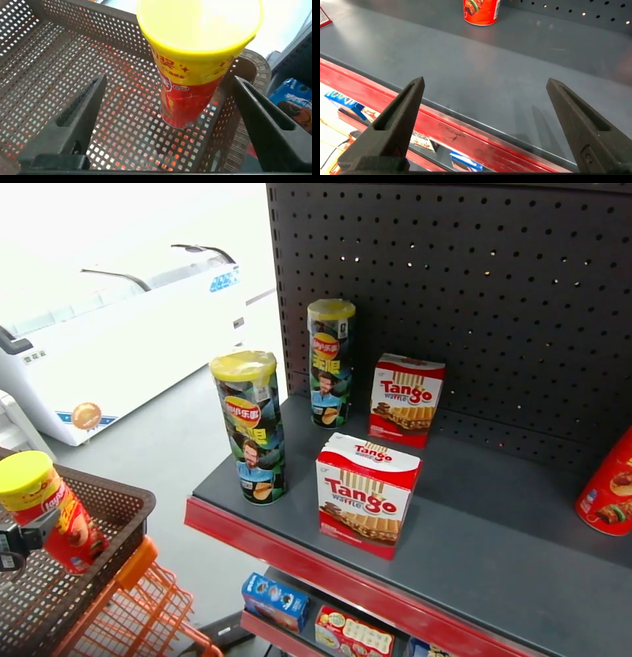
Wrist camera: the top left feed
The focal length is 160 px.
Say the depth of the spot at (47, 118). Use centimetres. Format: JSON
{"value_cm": 29.2}
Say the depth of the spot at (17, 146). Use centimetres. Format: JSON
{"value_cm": 27.1}
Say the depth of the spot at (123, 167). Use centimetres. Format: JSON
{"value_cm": 24.8}
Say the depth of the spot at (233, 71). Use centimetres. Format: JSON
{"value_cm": 24.0}
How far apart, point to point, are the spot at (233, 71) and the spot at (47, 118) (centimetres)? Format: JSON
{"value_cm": 33.2}
